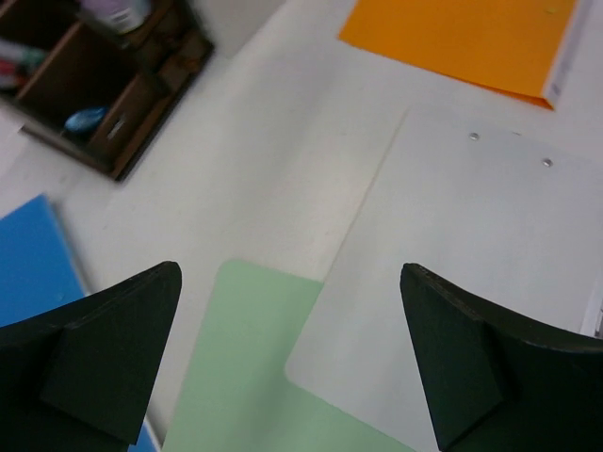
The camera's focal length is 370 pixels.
What is the separation between the fingertips and the orange folder @ (462, 39)? Roughly is fine.
Answer: 39 cm
Which way should I jog the tool to line it up with the translucent white board @ (471, 265), left or right?
Answer: right
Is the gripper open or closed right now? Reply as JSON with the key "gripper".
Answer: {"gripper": "open"}
Could you estimate how far the pale green sheet @ (255, 378) is from the camera? Roughly is fine.
Answer: 33 cm
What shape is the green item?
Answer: It looks like a flat rectangle with a rounded corner, partly covered.
Check whether the blue folder @ (28, 273) sits less than 51 cm away from the jaw tips. True or false?
Answer: true
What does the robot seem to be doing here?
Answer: It seems to be handling or sorting folders and sheets on a white table.
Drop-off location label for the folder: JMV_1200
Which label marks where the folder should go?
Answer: The folder should go to JMV_1200.
